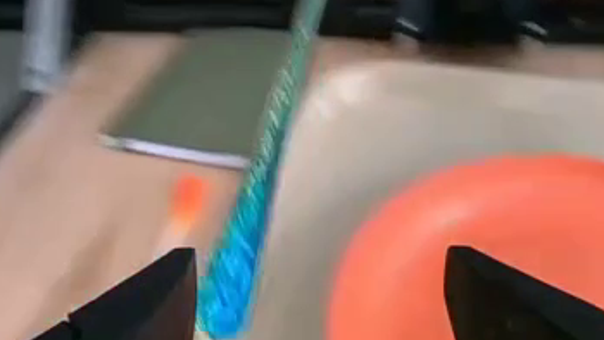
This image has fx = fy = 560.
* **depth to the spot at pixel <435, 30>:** 50.0 centimetres
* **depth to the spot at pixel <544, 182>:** 32.5 centimetres
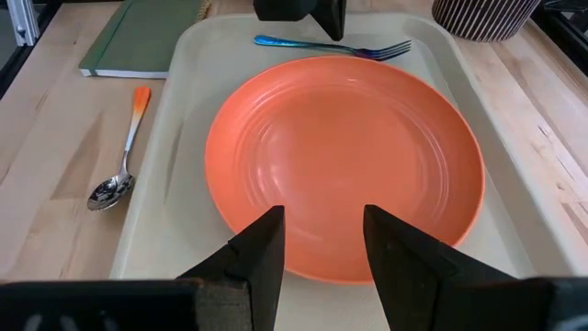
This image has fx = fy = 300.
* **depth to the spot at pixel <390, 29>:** 41.5 centimetres
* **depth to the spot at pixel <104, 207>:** 25.8 centimetres
